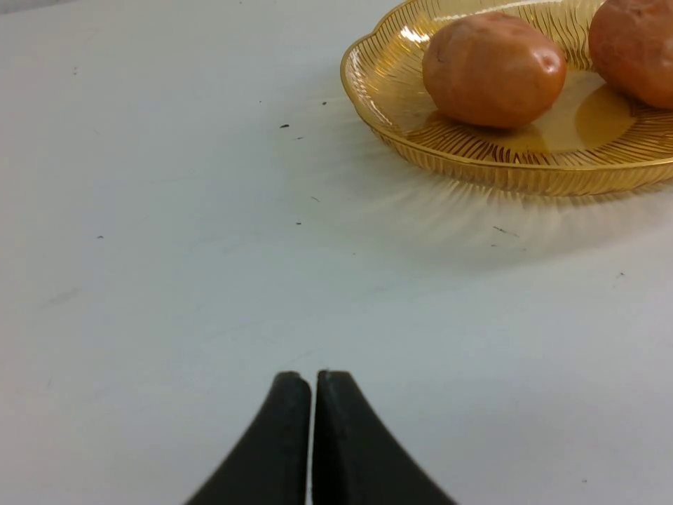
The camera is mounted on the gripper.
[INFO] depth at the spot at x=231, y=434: 255 millimeters
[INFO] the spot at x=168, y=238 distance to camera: 355 millimeters
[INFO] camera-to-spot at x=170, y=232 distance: 359 millimeters
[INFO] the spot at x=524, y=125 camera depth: 396 millimeters
